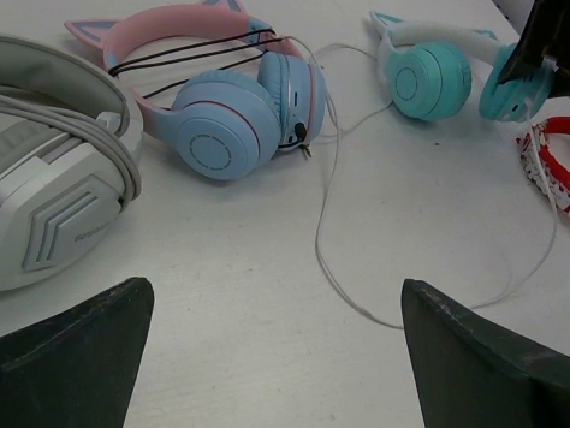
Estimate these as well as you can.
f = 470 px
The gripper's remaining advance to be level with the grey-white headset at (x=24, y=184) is 8.5 centimetres.
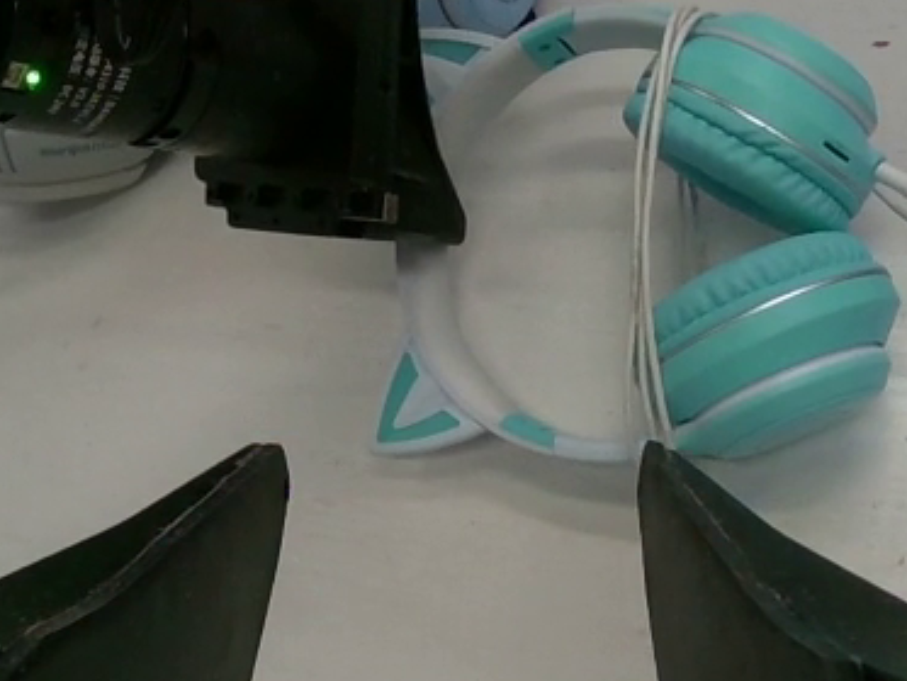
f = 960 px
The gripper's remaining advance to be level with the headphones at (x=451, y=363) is 14.9 centimetres.
